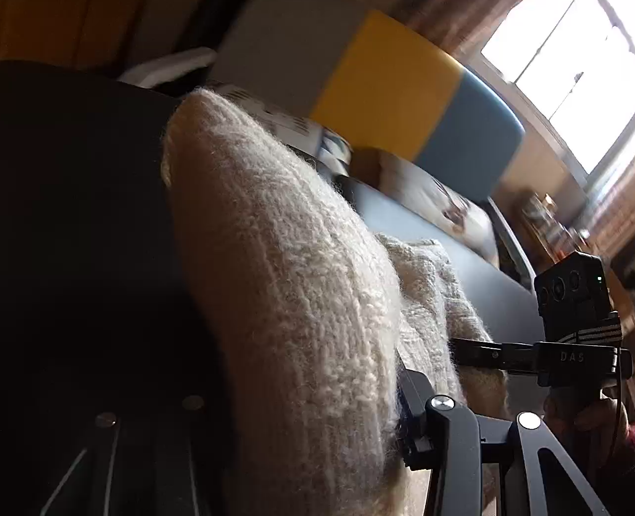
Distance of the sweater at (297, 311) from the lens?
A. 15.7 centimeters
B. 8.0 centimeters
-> B.
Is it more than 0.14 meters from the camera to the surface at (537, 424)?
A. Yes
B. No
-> B.
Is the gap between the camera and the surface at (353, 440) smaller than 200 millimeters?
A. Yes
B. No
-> A.
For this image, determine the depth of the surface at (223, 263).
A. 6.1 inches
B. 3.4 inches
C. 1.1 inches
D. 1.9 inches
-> B.
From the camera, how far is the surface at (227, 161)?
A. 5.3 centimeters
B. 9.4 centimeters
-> B.
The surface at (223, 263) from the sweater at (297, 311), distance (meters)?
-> 0.027 meters.
